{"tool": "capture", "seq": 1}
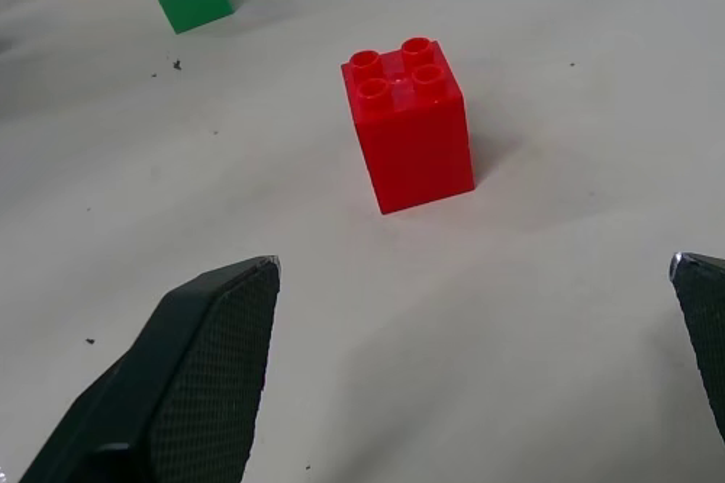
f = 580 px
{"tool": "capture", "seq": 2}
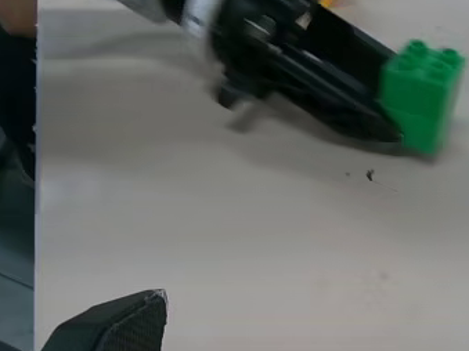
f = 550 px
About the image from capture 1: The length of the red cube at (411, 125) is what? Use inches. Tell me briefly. My estimate is 1.8 inches.
